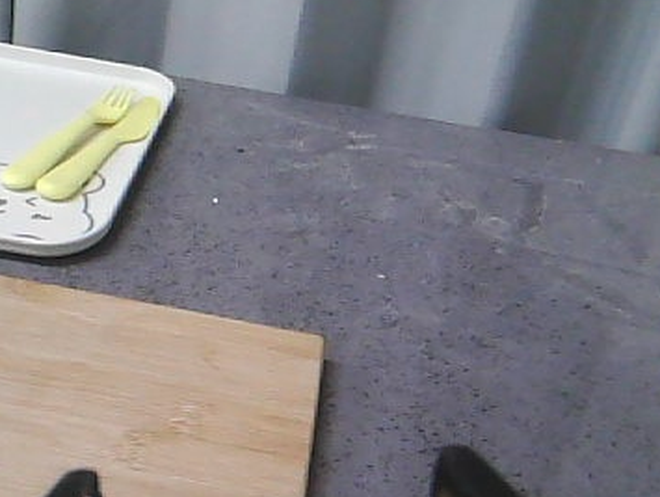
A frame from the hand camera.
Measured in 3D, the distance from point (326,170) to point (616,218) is 0.20 m.
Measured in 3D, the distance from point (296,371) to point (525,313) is 0.16 m.
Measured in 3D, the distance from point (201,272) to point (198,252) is 0.02 m.
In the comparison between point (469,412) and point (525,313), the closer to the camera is point (469,412).
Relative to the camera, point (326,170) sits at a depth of 0.63 m.
